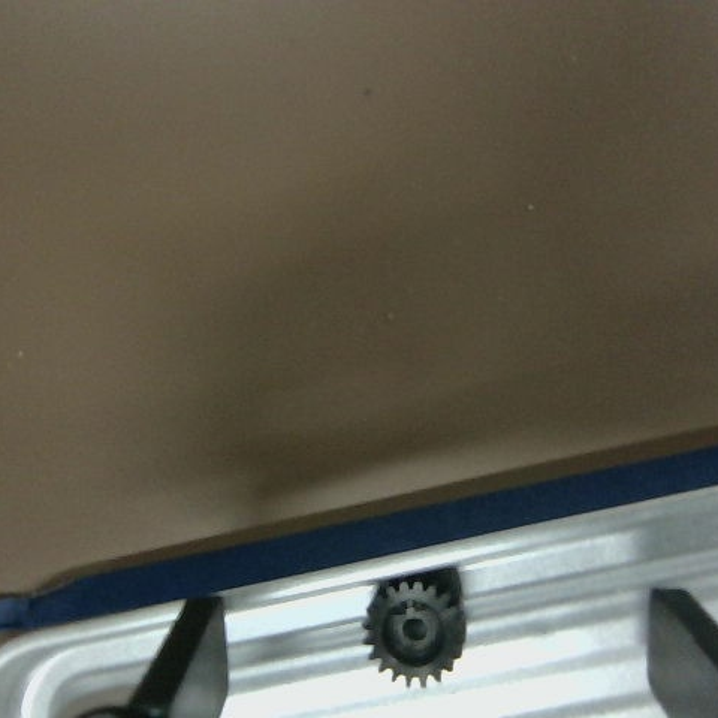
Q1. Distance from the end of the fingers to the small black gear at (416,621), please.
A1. 0.013 meters

